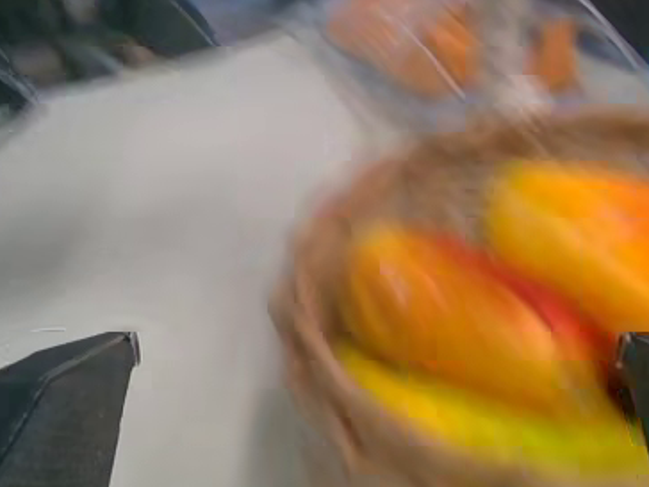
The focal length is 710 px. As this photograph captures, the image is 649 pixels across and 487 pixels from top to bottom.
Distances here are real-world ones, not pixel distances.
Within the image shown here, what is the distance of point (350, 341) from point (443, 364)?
1.40 inches

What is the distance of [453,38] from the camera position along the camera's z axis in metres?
0.498

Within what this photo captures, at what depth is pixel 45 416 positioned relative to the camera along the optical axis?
7.1 cm

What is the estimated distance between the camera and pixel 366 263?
235mm

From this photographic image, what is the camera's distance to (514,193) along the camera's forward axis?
25.4 centimetres

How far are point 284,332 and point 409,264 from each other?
5.0 cm

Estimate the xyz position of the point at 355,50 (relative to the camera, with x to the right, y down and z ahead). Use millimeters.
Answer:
(26, -160, 601)

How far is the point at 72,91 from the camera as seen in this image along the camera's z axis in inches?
25.85

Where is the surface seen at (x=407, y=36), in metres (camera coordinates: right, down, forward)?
(0.056, -0.140, 0.487)

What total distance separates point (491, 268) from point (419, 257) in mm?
24

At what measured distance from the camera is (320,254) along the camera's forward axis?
232mm

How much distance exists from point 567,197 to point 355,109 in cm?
35.0

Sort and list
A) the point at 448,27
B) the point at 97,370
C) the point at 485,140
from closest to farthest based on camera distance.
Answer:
the point at 97,370 < the point at 485,140 < the point at 448,27

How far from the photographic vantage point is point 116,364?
91mm

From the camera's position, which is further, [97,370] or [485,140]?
[485,140]

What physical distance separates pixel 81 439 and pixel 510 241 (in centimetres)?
18.9

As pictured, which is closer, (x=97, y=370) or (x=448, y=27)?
(x=97, y=370)

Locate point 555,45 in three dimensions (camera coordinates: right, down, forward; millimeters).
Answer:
(164, -140, 507)

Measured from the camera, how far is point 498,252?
0.246m

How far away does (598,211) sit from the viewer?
0.759 ft

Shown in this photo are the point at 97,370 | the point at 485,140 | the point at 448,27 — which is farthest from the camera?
the point at 448,27
